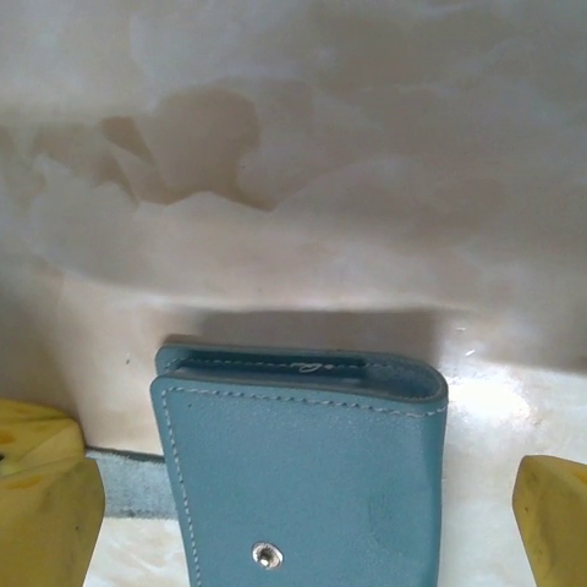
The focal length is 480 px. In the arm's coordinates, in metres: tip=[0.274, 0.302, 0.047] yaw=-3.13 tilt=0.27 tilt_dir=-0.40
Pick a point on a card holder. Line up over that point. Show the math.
Card holder: pixel (299, 477)
Where the gripper would land: (327, 429)
Offset right in the picture ≈ -0.007 m
Offset up in the picture ≈ -0.015 m
Picture right, in the arm's axes = (cos(yaw), sin(yaw)) = (cos(-3.13), sin(-3.13)) = (-1.000, -0.012)
Picture up, in the arm's axes = (-sin(yaw), cos(yaw)) = (0.012, -1.000)
Move = offset right · picture right + offset up · picture up = -0.007 · (-1.000, -0.012) + (-0.015) · (0.012, -1.000) = (0.007, 0.015) m
Goal = tip + move = (0.274, 0.302) + (0.007, 0.015) = (0.281, 0.317) m
Distance to move = √(0.007² + 0.015²) = 0.017 m
Lined up already (within 0.02 m)? 0.017 < 0.02, so yes
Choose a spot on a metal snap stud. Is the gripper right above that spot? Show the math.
Metal snap stud: pixel (267, 555)
Where the gripper would land: (327, 429)
Offset right in the picture ≈ -0.017 m
Offset up in the picture ≈ -0.045 m
Picture right, in the arm's axes = (cos(yaw), sin(yaw)) = (cos(-3.13), sin(-3.13)) = (-1.000, -0.012)
Picture up, in the arm's axes = (-sin(yaw), cos(yaw)) = (0.012, -1.000)
Move = offset right · picture right + offset up · picture up = -0.017 · (-1.000, -0.012) + (-0.045) · (0.012, -1.000) = (0.016, 0.045) m
Goal = tip + move = (0.274, 0.302) + (0.016, 0.045) = (0.290, 0.347) m
Distance to move = √(0.016² + 0.045²) = 0.048 m
Lined up (within 0.02 m)? 0.048 ≥ 0.02, so no
